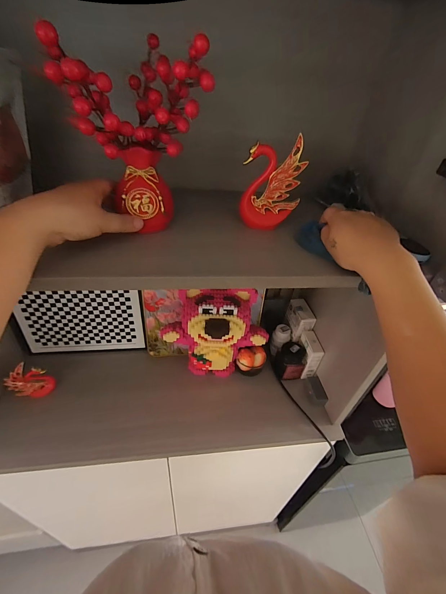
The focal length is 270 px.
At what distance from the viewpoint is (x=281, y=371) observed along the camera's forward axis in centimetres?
69.0

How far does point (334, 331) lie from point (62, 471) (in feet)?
4.099

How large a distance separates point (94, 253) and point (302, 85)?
0.470 m

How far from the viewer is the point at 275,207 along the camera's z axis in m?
0.406

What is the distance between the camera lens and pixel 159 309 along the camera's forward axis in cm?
65.2

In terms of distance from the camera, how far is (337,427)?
619 millimetres

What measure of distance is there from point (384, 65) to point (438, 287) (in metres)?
0.357

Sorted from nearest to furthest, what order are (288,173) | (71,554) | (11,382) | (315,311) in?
(288,173)
(11,382)
(315,311)
(71,554)

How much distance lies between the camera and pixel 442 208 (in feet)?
1.168

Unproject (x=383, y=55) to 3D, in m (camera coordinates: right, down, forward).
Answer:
(0.247, -0.372, 0.420)

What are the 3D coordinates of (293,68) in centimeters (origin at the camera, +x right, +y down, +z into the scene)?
(12.4, -40.5, 48.1)

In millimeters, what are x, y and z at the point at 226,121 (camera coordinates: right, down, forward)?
(6, -347, 537)

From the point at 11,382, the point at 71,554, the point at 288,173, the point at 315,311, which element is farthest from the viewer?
the point at 71,554

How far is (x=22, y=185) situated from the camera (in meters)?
0.396

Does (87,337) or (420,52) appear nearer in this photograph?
(420,52)

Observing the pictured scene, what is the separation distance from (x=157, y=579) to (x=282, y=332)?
0.559 m

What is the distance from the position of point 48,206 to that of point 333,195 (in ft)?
1.411

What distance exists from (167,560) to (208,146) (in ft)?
2.070

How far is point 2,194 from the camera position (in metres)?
0.355

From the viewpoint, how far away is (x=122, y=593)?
0.224 metres

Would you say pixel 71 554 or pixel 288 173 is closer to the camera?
pixel 288 173

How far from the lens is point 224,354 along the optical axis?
0.629 meters

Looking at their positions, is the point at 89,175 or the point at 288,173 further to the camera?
the point at 89,175
